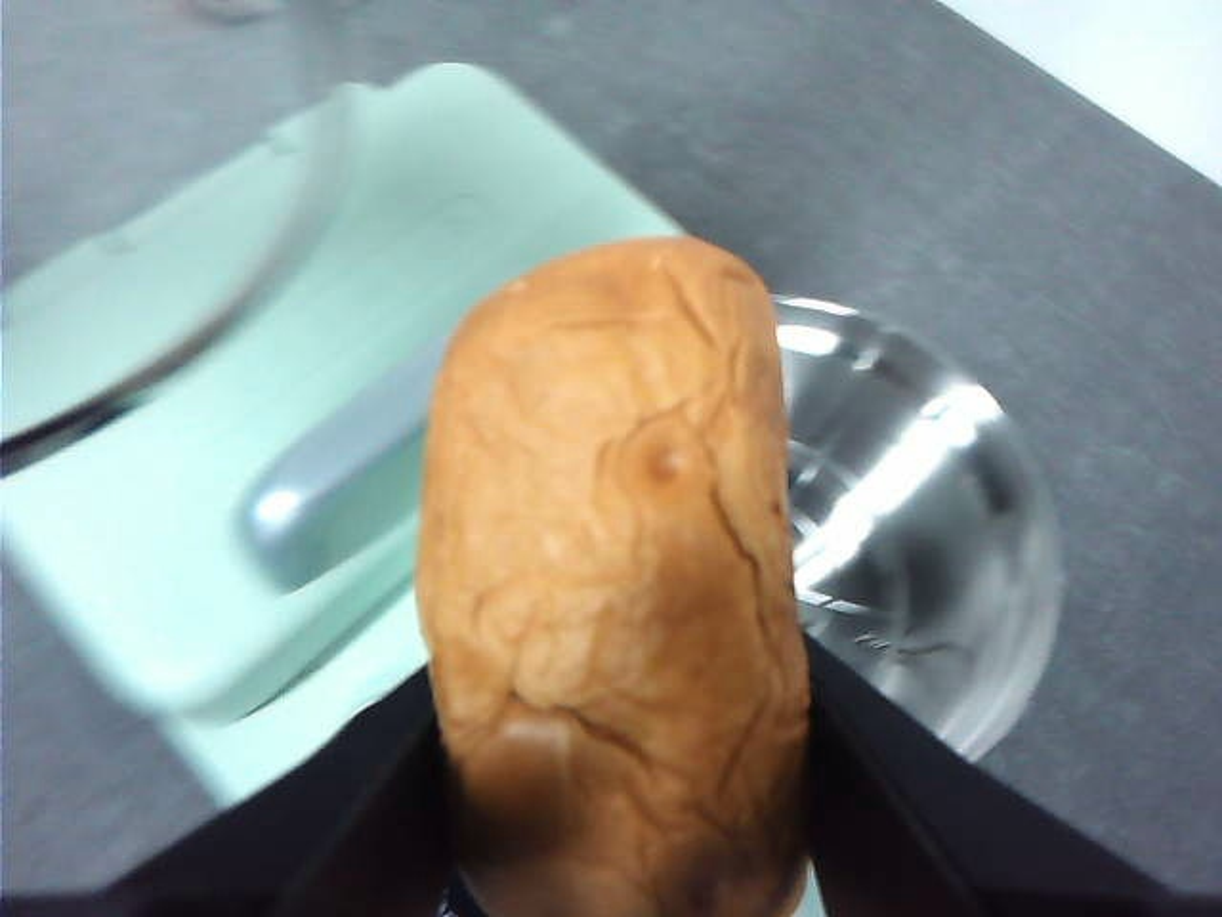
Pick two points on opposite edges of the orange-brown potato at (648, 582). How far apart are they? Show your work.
True size: about 4.2 cm
Edge pixels: (418, 604), (790, 570)
Size in pixels = sqrt((790 - 418)^2 + (604 - 570)^2) = 374 px
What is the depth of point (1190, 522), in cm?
40.6
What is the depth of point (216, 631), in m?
0.268
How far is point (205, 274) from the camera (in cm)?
31.9
